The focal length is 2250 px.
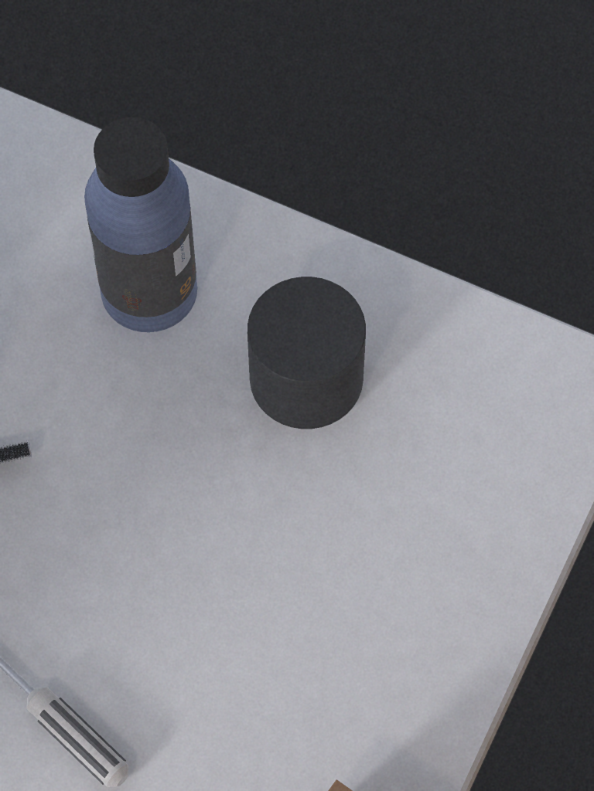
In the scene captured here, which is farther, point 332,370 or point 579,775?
point 579,775

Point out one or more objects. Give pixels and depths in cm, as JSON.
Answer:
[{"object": "screwdriver", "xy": [72, 731], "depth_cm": 91.9}]

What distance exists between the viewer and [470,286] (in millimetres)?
1021

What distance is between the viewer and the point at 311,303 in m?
0.962

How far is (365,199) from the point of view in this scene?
200.2cm

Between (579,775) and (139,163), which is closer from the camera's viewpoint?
(139,163)

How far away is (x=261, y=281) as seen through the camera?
102.2 cm

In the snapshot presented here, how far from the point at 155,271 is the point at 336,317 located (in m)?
0.080

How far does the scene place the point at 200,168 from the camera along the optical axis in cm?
201.6

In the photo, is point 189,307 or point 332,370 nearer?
point 332,370

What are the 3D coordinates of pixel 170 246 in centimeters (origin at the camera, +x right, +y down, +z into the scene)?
(-5.3, -6.3, 95.0)

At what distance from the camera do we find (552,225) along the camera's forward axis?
1990 millimetres

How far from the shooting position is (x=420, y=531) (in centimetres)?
97.0

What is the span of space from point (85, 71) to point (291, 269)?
1.080m

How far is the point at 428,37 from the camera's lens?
2.075 meters

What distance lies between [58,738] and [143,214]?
218 mm

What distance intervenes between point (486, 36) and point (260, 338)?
1.177 meters

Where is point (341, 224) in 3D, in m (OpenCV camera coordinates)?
(0.039, -0.151, 1.991)
